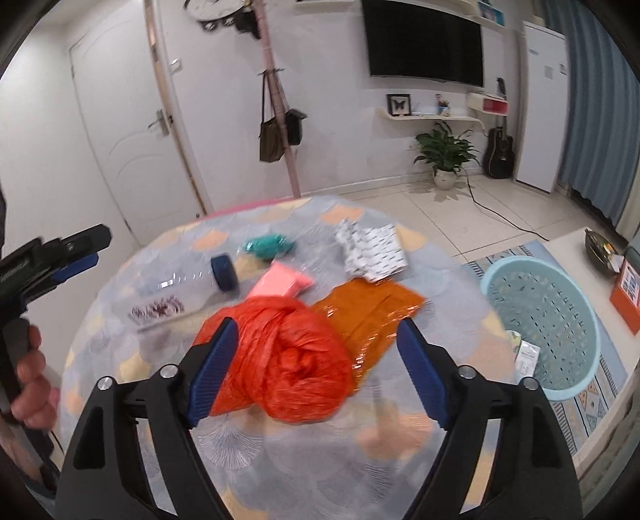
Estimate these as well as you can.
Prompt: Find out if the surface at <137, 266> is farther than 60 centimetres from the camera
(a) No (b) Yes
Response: (a)

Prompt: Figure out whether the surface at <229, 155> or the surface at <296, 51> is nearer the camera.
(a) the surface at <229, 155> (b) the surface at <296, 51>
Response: (b)

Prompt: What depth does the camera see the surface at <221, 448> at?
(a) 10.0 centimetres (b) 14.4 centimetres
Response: (b)

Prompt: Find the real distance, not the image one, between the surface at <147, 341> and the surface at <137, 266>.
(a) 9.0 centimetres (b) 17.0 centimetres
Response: (b)

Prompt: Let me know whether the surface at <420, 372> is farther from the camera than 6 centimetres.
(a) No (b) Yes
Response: (b)

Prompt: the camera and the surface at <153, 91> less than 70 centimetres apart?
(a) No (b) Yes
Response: (a)

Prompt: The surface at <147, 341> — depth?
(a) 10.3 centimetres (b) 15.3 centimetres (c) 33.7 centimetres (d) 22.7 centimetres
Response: (d)

